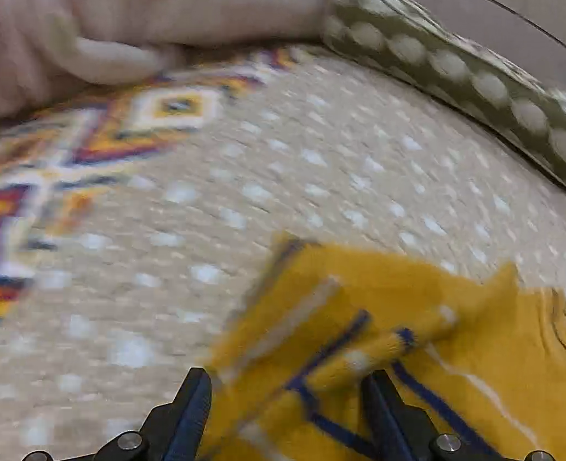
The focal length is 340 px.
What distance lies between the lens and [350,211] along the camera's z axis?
20.2 cm

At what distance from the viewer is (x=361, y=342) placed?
0.347ft

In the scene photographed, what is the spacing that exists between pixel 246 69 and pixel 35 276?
301mm

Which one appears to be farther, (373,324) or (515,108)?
(515,108)

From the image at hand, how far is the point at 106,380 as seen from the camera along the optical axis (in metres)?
0.113

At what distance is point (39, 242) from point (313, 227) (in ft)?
0.514

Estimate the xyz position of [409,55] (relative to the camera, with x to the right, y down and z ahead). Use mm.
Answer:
(142, -208, 334)

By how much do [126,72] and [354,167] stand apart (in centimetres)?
22.7

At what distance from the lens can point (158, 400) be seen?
112 millimetres

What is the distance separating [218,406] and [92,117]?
25.9 centimetres

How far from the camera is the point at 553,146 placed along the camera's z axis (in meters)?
0.272

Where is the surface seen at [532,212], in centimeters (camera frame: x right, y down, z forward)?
(23.2, -2.7, 25.3)

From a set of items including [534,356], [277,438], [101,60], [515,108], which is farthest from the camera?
[515,108]

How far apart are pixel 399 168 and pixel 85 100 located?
0.286m

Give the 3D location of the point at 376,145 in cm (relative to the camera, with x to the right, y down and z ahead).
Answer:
(7.5, -7.1, 26.1)

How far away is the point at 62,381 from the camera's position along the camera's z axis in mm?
107

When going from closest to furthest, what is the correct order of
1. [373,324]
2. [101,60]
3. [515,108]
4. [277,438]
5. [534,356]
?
[277,438], [373,324], [534,356], [101,60], [515,108]

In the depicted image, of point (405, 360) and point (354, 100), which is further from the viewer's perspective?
point (354, 100)

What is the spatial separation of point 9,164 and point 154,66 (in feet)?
0.558

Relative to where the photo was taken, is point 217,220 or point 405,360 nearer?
point 405,360

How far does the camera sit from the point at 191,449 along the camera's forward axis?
0.246ft

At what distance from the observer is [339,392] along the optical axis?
10.0 cm

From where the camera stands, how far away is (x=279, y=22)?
0.365 metres
